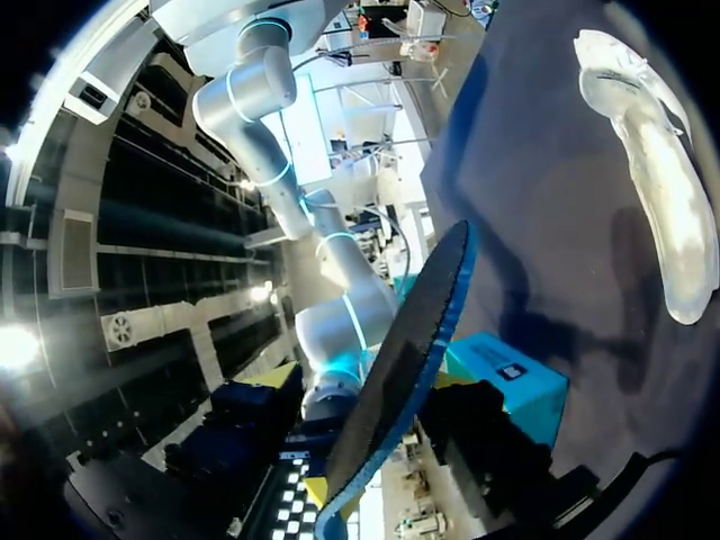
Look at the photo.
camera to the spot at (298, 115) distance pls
approx. 161.9 centimetres
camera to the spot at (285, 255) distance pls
approx. 731.8 centimetres
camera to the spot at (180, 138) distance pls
approx. 327.1 centimetres
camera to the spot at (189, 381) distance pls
approx. 395.6 centimetres
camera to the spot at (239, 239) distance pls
approx. 609.8 centimetres
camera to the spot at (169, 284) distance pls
approx. 374.1 centimetres
